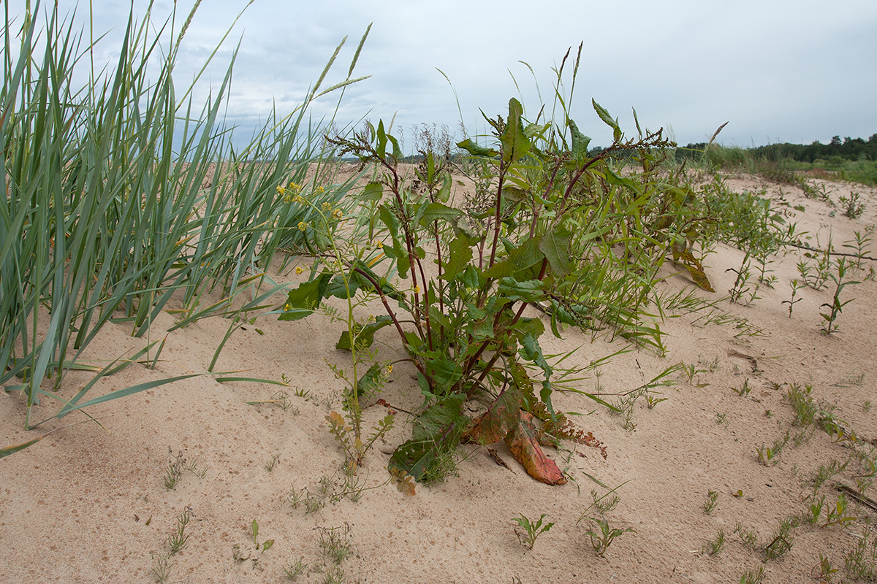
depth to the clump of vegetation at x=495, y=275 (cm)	93
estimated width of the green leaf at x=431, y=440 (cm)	7
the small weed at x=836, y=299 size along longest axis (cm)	21
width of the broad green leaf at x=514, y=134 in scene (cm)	4
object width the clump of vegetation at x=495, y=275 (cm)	70
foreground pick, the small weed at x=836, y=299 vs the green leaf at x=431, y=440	green leaf
